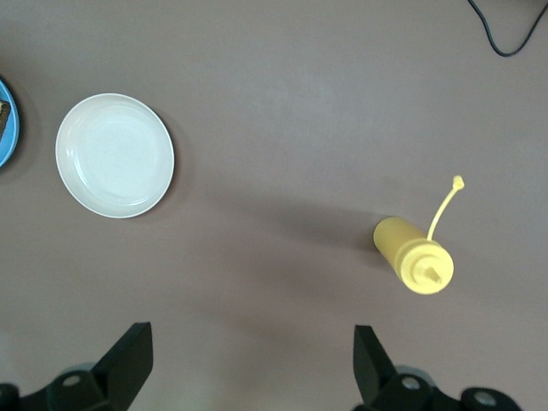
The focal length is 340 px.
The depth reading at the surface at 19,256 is 624 millimeters.
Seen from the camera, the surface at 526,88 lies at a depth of 502 millimeters.
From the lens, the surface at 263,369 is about 616 millimeters away.
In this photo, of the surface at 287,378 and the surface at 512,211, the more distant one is the surface at 287,378.
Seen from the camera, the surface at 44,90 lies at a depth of 569 millimeters.
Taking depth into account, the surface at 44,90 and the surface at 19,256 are 302 millimeters apart.
